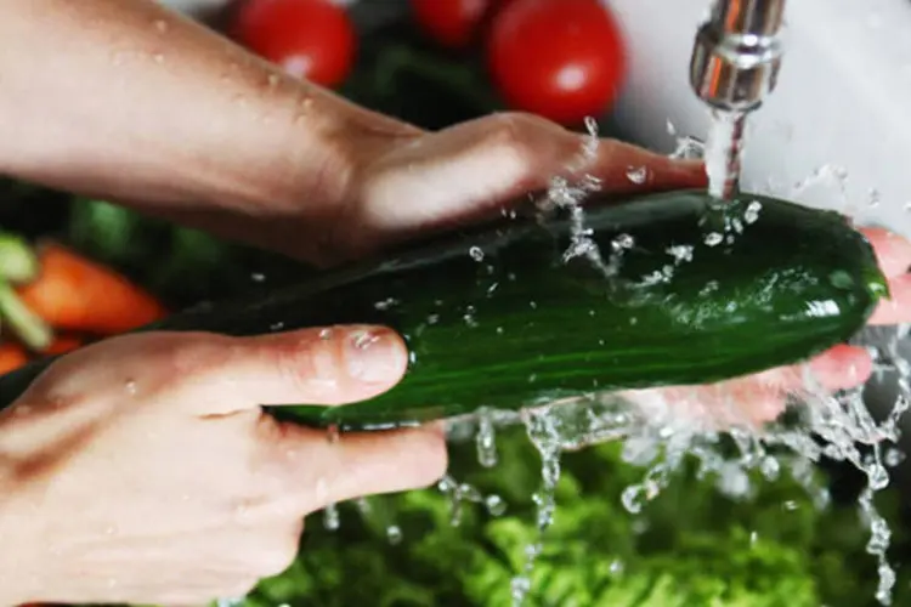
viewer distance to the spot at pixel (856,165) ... 61.2 cm
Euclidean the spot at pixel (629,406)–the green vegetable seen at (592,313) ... 10.4 cm
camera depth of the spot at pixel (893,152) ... 59.2 cm
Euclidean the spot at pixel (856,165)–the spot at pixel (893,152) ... 2.1 cm
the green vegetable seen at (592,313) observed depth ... 50.4 cm
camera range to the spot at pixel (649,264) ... 50.2 cm
